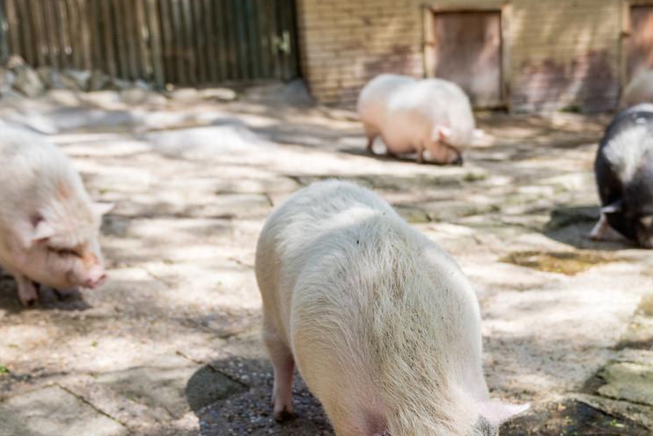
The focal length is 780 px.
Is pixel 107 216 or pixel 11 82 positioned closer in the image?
pixel 107 216

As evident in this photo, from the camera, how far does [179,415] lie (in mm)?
3733

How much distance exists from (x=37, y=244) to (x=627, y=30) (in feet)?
42.2

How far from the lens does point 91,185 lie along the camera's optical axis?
302 inches

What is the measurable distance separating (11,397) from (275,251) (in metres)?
1.58

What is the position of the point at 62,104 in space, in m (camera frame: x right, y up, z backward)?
(-3.90, 1.67, -11.87)

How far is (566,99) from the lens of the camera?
14.6 metres

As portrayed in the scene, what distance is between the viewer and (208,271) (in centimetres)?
572

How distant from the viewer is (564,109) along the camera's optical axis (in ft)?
47.5

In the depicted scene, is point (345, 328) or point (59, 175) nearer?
point (345, 328)

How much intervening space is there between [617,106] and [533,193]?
7.67m

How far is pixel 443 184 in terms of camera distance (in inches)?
336

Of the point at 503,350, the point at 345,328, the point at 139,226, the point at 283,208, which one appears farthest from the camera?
the point at 139,226

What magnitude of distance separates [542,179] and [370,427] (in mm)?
6664

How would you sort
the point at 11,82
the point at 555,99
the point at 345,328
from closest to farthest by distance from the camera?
the point at 345,328, the point at 11,82, the point at 555,99

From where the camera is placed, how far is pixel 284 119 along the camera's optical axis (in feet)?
39.6

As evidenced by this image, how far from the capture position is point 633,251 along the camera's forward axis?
6.08 m

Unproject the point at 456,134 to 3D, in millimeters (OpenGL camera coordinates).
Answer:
(1562, 1005, -9368)

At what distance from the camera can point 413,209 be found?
7.36 meters

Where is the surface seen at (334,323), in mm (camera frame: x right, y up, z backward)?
(30, -372, -2731)

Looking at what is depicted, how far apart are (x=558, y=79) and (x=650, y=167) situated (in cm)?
872

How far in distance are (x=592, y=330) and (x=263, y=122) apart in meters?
7.77

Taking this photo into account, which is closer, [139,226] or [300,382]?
[300,382]
